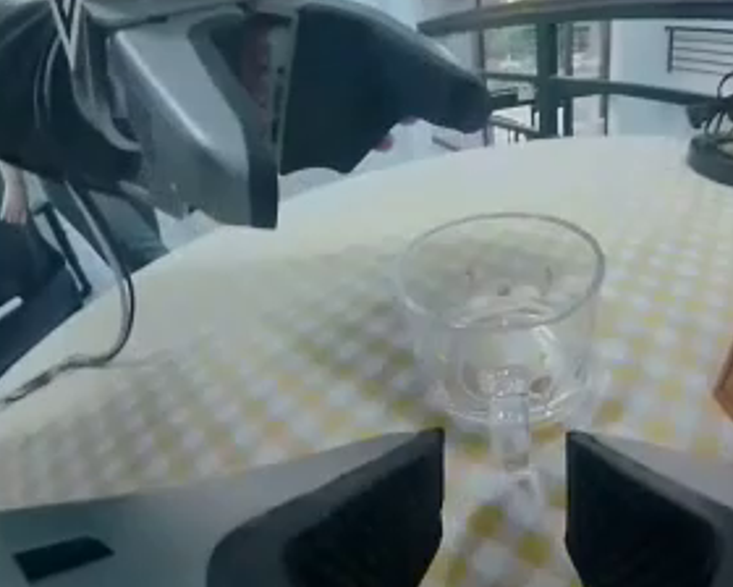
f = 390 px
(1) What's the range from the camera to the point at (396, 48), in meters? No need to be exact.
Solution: Approximately 0.16 m
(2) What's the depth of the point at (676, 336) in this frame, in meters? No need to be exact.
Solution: Approximately 0.15 m
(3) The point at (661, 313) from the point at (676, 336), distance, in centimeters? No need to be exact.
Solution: Approximately 2 cm
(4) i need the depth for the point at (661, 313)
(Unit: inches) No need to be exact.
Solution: Approximately 6 in
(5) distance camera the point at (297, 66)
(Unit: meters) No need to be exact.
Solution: Approximately 0.18 m
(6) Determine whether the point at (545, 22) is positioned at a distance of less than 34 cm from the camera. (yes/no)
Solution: No
